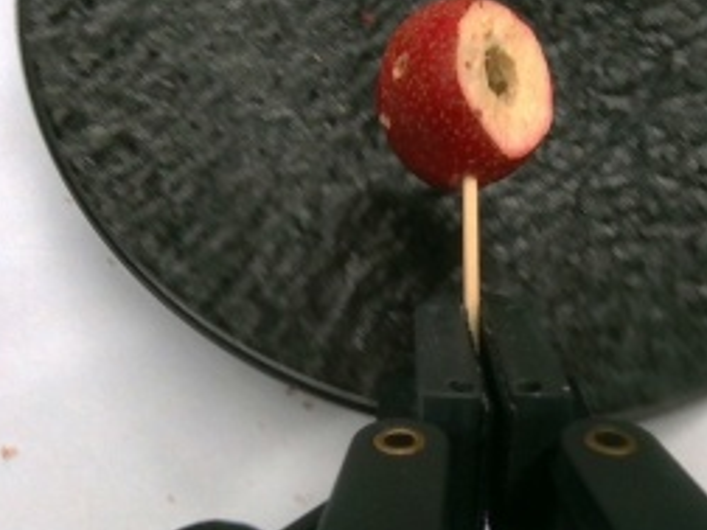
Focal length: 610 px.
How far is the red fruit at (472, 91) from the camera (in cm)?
9.6
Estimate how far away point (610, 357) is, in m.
0.123
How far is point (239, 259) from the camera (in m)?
0.120
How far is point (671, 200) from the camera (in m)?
0.143
